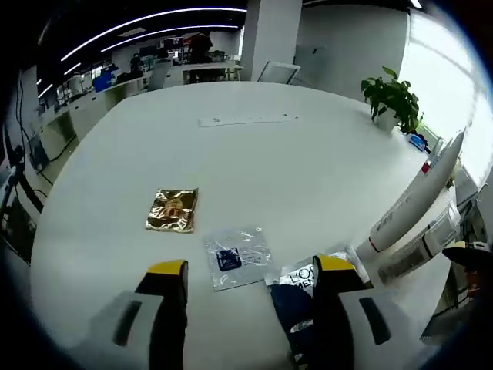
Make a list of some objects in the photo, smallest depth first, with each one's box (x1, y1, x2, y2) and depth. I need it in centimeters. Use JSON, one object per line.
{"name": "blue object", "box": [269, 284, 314, 365], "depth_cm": 11.8}
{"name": "clear plastic packet", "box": [204, 227, 272, 291], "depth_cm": 15.6}
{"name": "gold foil packet", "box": [146, 189, 198, 233], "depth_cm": 18.8}
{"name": "white strip", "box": [199, 113, 299, 127], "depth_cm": 36.9}
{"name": "office chair", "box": [258, 61, 300, 85], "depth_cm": 91.2}

